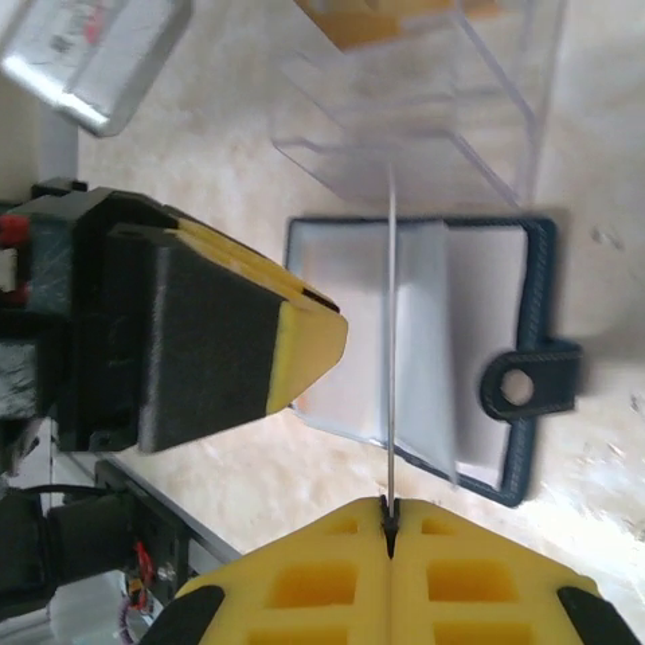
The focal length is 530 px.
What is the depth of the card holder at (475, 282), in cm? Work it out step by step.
Real size ≈ 10.4 cm
Edge pixels: (432, 218), (436, 475)
Size in pixels = √((436 − 432)² + (475 − 218)²) = 257 px
Distance from the camera = focal length × real size ÷ size in pixels = 530 × 10.4 ÷ 257 = 21.4 cm
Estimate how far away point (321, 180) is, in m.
0.276
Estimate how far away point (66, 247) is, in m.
0.115
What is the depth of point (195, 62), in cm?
38.1
